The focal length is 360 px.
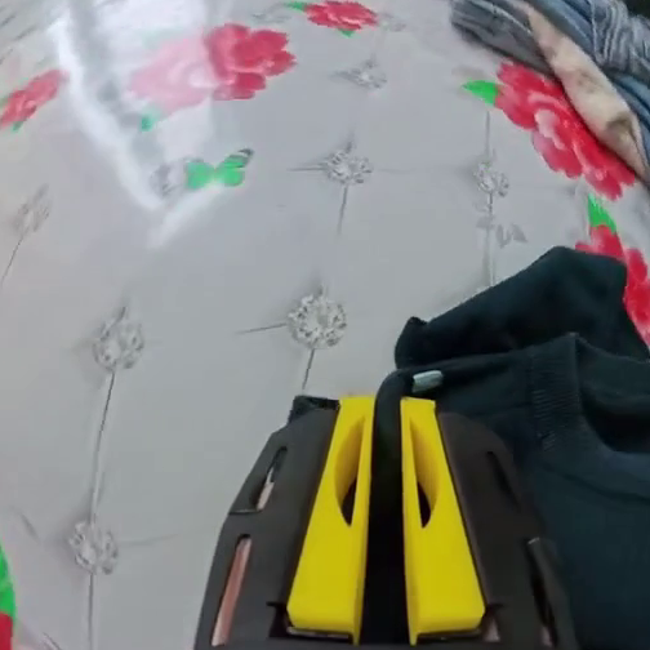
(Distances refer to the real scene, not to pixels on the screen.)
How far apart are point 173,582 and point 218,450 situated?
0.249ft

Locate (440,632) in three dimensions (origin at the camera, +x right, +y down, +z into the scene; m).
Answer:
(0.019, 0.055, 0.048)

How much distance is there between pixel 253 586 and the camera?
5.9cm

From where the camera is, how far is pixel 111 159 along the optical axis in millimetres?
224

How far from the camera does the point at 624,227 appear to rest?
10.80 inches

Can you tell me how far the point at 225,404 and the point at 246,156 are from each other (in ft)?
0.523

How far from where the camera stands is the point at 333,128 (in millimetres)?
250

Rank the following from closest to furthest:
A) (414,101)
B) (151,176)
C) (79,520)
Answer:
(79,520)
(151,176)
(414,101)

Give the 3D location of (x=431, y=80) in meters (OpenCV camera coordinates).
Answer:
(0.084, -0.226, 0.286)

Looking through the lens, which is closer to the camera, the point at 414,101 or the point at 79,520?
the point at 79,520

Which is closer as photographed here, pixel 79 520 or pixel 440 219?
pixel 79 520

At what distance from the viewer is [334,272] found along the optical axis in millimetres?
215

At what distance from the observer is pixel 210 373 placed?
189 millimetres

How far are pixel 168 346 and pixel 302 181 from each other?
0.427 ft

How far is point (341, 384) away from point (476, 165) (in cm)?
20.3

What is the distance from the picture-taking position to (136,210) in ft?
0.701

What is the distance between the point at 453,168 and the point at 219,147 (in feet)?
0.545

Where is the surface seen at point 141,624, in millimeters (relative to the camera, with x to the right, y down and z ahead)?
(-110, 151, 140)

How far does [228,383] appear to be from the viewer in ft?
0.619

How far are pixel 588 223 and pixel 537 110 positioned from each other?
0.138 m

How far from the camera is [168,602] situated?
0.482ft

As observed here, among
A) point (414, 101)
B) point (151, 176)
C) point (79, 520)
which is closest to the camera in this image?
point (79, 520)
